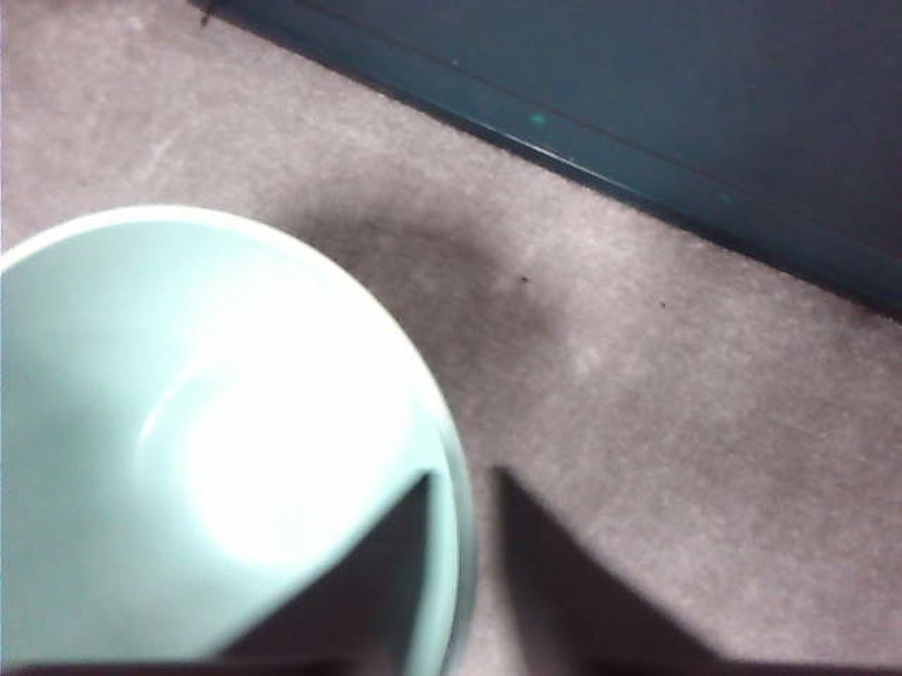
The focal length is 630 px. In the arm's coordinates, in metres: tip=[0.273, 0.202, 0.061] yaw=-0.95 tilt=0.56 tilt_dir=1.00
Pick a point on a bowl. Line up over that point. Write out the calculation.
Bowl: pixel (169, 424)
Where the gripper would land: (467, 488)
Offset right in the image ≈ -0.082 m
Offset up in the image ≈ 0.012 m
Image right, in the arm's axes = (cos(yaw), sin(yaw)) = (cos(-0.95), sin(-0.95)) = (0.582, -0.813)
Image up, in the arm's axes = (-sin(yaw), cos(yaw)) = (0.813, 0.582)
Move = offset right × image right + offset up × image up = -0.082 × (0.582, -0.813) + 0.012 × (0.813, 0.582) = (-0.038, 0.074) m
Target = tip + move = (0.273, 0.202) + (-0.038, 0.074) = (0.235, 0.276) m
Distance to move = √((-0.038)² + 0.074²) = 0.083 m
Lined up to begin with (within 0.02 m)? 0.083 ≥ 0.02, so no
